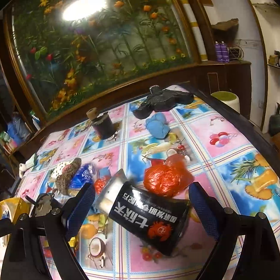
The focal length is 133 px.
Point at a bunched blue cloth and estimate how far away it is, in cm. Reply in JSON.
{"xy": [158, 128], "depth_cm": 27.3}
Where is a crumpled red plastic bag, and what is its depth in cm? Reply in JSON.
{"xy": [166, 179], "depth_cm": 16.9}
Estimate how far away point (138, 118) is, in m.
0.402
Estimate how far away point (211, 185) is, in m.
0.166
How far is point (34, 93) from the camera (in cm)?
105.5
